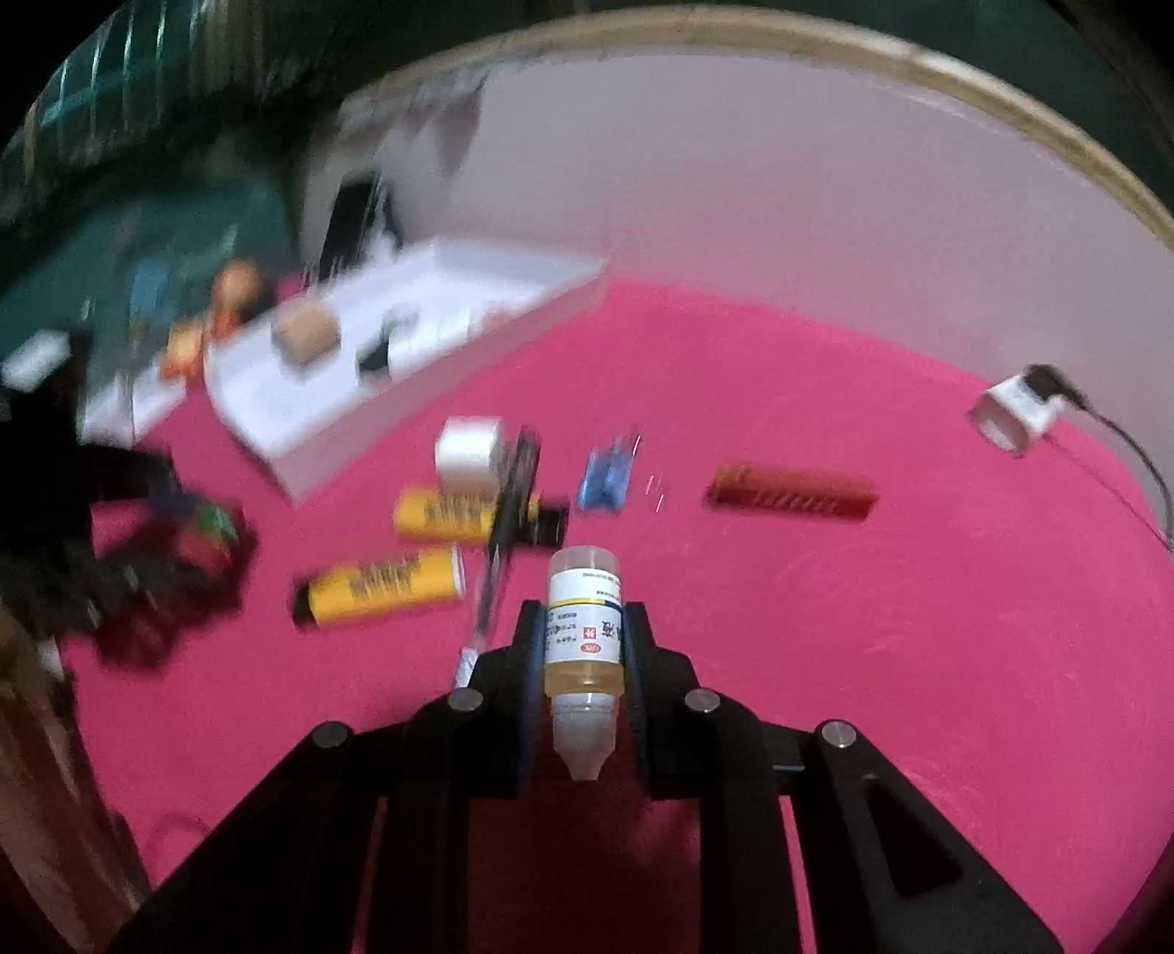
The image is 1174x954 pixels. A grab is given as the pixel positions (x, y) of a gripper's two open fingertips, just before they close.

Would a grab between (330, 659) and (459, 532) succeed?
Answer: No

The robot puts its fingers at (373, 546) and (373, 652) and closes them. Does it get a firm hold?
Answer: Yes

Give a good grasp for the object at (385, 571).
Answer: [[368, 542], [384, 657]]

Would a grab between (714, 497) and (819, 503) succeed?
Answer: No

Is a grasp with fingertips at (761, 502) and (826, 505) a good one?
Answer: No

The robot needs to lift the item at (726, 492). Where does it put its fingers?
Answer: [[740, 462], [861, 557]]

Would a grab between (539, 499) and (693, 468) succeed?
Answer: No

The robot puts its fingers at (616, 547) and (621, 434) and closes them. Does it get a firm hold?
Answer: Yes

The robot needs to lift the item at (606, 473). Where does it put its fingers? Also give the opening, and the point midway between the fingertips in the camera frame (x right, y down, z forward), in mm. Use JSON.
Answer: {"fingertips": [[615, 435], [616, 544]], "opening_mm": 74, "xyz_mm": [16, -6, 216]}

